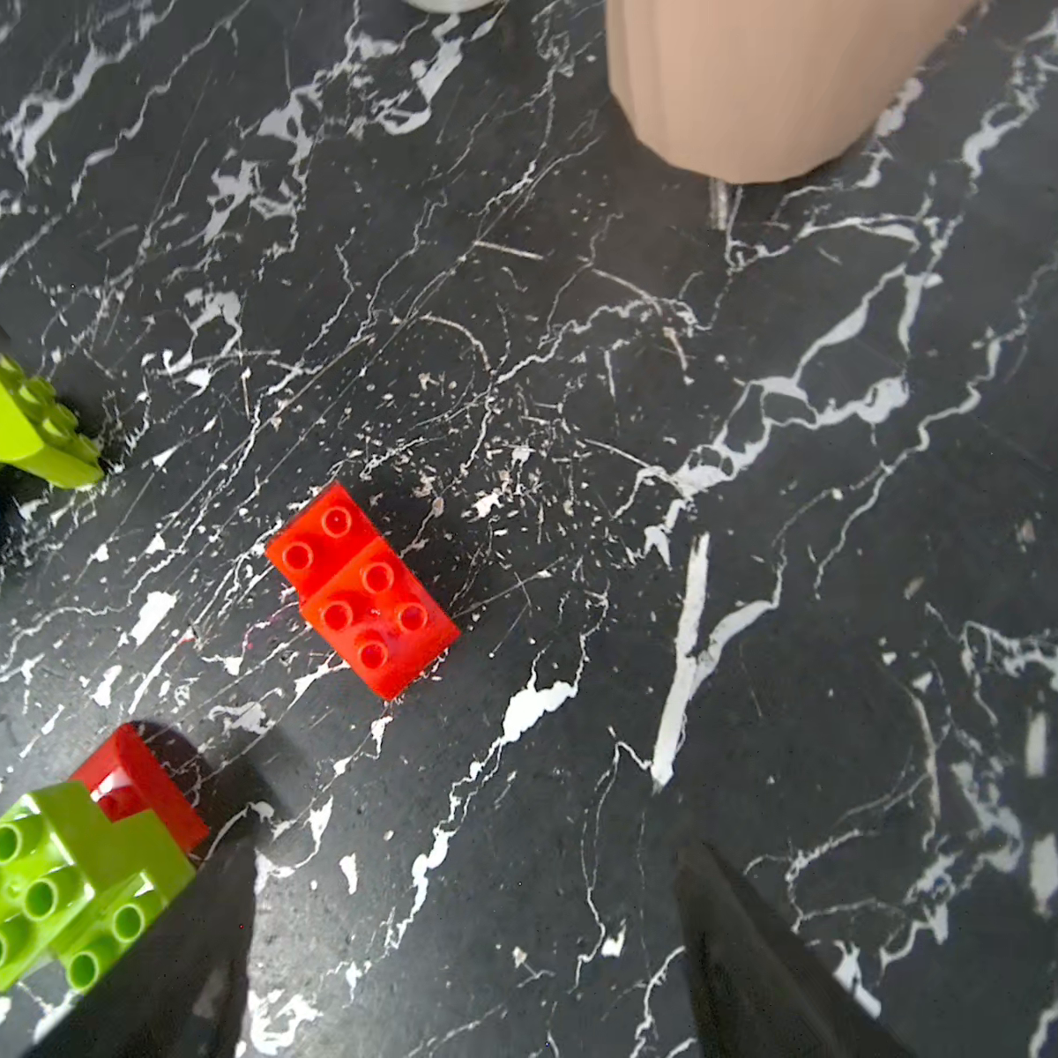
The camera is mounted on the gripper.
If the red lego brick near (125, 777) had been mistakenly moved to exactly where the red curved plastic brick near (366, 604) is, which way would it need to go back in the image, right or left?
Left
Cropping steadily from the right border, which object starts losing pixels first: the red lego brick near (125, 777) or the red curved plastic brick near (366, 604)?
The red curved plastic brick
